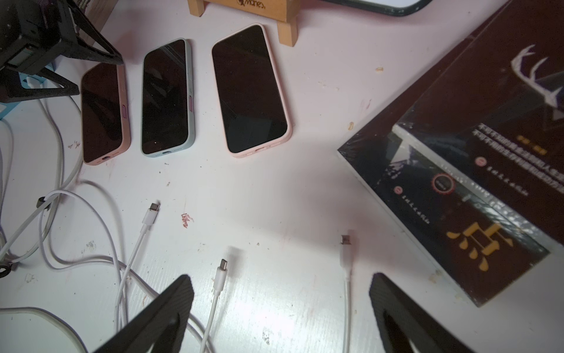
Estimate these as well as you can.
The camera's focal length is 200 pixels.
Relative to the gripper, where exactly is the pink-cased phone at (285, 137): left/right, above/below, ahead/behind in m?
0.005 m right, then 0.028 m up, then 0.135 m forward
